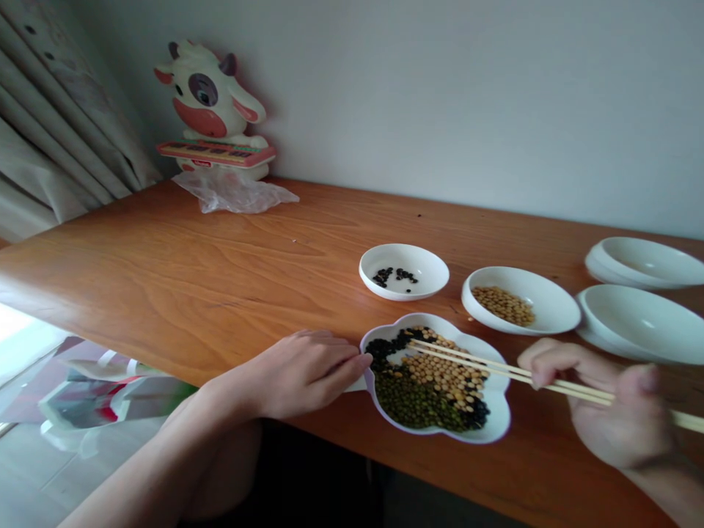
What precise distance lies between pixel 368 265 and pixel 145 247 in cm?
40.0

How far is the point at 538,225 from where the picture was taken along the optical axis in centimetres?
51.4

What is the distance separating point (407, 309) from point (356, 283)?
87mm

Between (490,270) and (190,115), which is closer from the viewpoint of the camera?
(490,270)

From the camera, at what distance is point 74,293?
0.290 meters

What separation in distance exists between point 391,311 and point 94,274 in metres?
0.470

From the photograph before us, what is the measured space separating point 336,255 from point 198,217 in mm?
326

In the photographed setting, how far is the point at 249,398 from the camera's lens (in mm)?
168

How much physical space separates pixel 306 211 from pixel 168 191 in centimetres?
37.6

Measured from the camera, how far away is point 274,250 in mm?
394

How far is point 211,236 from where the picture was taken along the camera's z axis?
0.409m

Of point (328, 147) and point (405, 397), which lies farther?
point (328, 147)

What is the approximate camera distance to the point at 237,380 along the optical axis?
17.9 cm

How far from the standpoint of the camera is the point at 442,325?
0.933ft

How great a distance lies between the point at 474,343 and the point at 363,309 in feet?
0.439

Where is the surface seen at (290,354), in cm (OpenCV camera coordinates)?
(-5.7, 11.0, 20.1)

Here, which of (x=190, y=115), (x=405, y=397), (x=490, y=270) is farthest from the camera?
(x=190, y=115)

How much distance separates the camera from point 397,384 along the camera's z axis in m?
0.236

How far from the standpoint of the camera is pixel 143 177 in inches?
19.88

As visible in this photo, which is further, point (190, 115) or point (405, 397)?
point (190, 115)

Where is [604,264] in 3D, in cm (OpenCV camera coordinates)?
(36.6, 0.2, 38.3)

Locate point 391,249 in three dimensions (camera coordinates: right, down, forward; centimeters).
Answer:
(5.7, -2.9, 35.2)

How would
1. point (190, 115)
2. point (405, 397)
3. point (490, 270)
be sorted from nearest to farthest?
1. point (405, 397)
2. point (490, 270)
3. point (190, 115)
